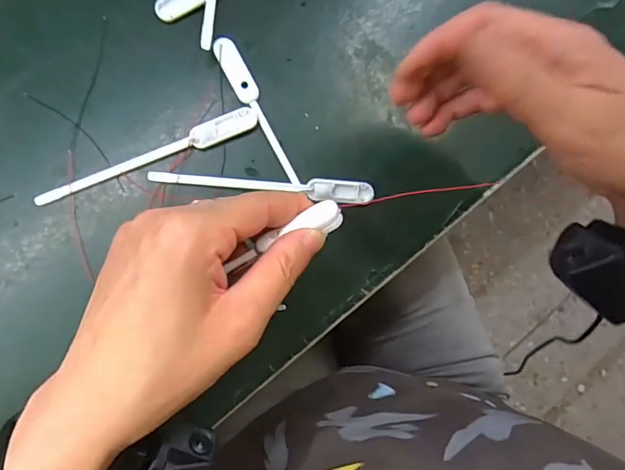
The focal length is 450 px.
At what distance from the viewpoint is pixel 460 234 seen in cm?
108.1

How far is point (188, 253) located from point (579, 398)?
1.311 metres

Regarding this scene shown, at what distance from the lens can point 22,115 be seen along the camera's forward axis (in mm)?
279

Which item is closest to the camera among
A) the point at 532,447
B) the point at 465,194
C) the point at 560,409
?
the point at 532,447

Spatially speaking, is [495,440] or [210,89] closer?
[495,440]

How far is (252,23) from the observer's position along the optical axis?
30.3cm

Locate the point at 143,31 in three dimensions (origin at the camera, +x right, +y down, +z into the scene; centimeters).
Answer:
(-11.1, -13.3, 29.5)

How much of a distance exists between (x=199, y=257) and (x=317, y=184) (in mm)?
140

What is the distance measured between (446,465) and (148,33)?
0.321 m

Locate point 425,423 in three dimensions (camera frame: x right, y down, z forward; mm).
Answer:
(77, 128, 306)

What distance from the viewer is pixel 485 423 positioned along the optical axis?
0.932 feet

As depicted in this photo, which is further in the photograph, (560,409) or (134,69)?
(560,409)

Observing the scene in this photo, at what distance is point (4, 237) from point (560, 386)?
1.189m

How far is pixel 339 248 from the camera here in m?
0.305

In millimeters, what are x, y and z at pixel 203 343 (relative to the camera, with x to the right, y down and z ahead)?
(-43, 43, 177)

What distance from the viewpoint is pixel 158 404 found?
0.562 feet

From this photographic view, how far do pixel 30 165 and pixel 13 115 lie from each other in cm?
3.1

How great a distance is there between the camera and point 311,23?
0.311 meters

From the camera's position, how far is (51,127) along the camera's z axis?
281 mm

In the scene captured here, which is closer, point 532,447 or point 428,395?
point 532,447

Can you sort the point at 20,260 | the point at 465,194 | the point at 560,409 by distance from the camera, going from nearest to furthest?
the point at 20,260
the point at 465,194
the point at 560,409

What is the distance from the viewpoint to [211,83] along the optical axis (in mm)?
299

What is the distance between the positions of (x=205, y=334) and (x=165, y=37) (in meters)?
0.215
